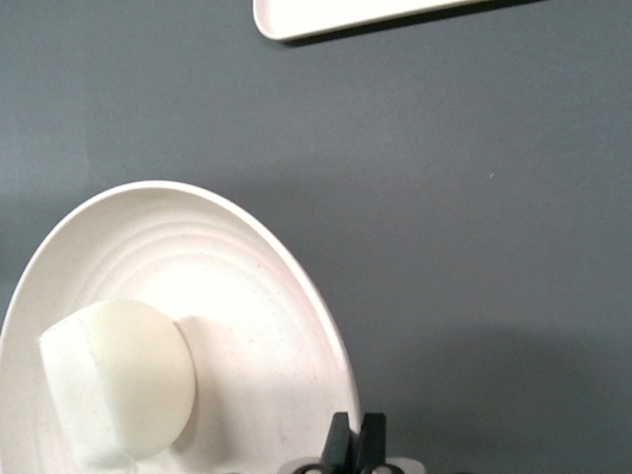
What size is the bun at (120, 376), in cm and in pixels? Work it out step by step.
Actual size ≈ 6.4 cm
Edges: (93, 303), (150, 456)
Apparent size = √((150 − 93)² + (456 − 303)²) = 163 px
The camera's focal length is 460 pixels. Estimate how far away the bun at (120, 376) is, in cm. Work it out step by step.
Depth = focal length × actual size ÷ apparent size = 460 × 6.4 ÷ 163 = 18.1 cm
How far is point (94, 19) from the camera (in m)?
0.517
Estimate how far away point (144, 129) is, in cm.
49.6
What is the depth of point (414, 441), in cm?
39.1
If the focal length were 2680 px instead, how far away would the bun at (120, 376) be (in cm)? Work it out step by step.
Depth = focal length × actual size ÷ apparent size = 2680 × 6.4 ÷ 163 = 105.2 cm
